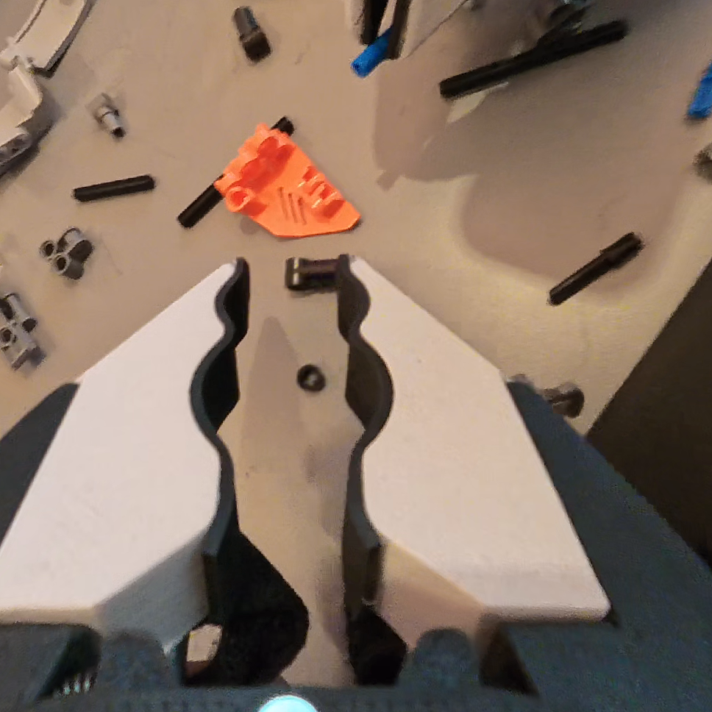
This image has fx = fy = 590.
1. Need depth of the small black connector near 310,273 from the camera. Roughly is fine. Say it as you would aloud.
seventeen centimetres
2. I'd like the distance from the camera to pixel 566,132. Roughly is fine. Say it as you would aloud.
sixteen centimetres
3. Camera distance of the black axle near 198,207? Roughly is fine. Say it as you would aloud.
eighteen centimetres
4. I'm wondering how far the small black connector near 310,273 is from the black axle near 198,207. Roughly is fine. Say it as you would aloud.
four centimetres
5. What's the camera depth reading for pixel 664,191? Roughly is fine. Say it as you would aloud.
fifteen centimetres
6. Distance of pixel 268,231 from the lens? Roughly is fine. Say it as you would aloud.
eighteen centimetres
